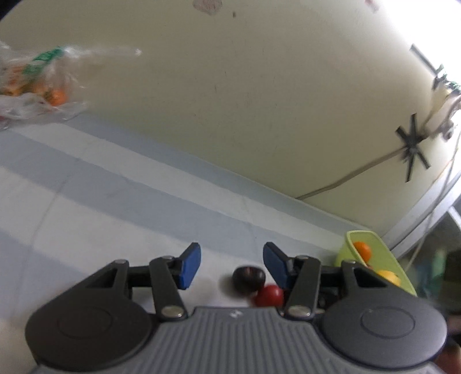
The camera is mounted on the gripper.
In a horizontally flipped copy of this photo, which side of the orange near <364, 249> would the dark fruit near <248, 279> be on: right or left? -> right
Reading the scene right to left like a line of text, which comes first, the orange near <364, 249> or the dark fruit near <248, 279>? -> the orange
